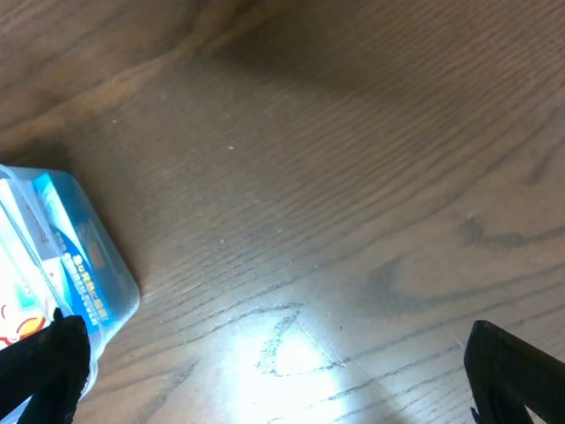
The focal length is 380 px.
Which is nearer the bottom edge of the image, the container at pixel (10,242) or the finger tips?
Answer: the finger tips
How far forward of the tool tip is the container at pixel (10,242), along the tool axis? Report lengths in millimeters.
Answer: 99 millimeters
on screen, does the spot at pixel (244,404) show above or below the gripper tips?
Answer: below
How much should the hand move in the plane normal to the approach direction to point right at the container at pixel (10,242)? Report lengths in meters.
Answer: left 0.139 meters, down 0.025 meters
